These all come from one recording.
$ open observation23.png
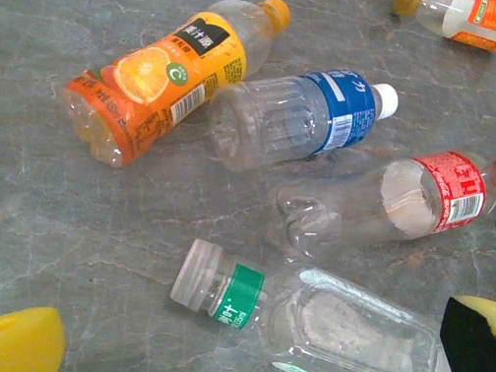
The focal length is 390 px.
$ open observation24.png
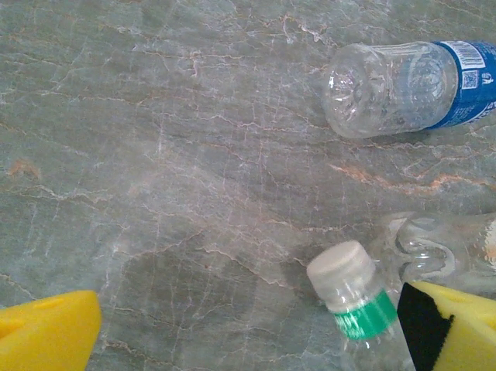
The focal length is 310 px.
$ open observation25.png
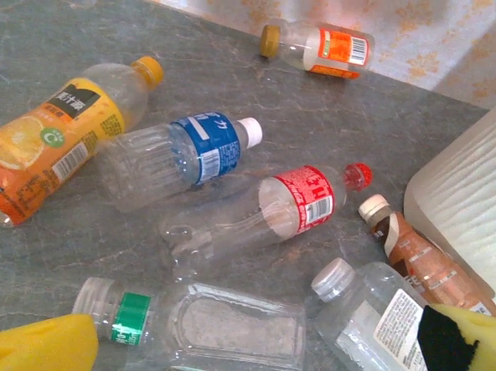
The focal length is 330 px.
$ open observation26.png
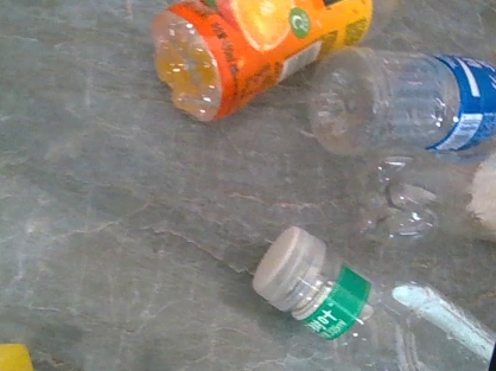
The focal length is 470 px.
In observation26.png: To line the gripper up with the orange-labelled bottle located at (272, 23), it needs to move 0.5 centimeters right.
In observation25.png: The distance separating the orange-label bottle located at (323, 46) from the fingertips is 44.2 centimeters.
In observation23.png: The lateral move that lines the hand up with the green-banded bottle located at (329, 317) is 4.4 centimeters right.
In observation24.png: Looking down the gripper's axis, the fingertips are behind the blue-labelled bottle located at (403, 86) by 13.6 centimeters.
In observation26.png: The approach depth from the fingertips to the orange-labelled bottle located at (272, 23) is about 18.9 centimeters.
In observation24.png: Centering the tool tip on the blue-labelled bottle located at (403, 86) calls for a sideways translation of 9.9 centimeters right.
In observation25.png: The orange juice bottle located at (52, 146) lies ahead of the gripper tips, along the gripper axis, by 17.2 centimeters.
